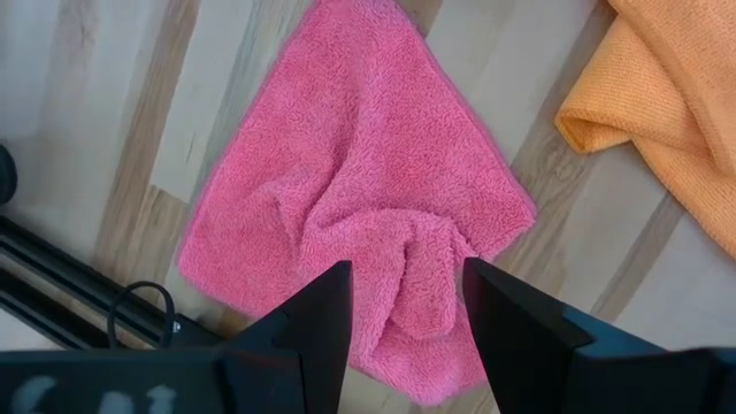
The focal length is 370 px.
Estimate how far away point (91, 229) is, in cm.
34.4
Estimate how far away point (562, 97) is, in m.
0.234
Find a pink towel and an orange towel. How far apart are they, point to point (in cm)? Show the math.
Pink towel: pixel (361, 177), depth ≈ 26.2 cm
Orange towel: pixel (652, 93), depth ≈ 20.3 cm
Offset across the image ≈ 16.7 cm
Depth offset = 26.2 - 20.3 = 5.9 cm
Distance = sqrt(offset across the image^2 + depth offset^2) = sqrt(16.7^2 + 5.9^2) = 17.7 cm
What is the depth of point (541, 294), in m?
0.079
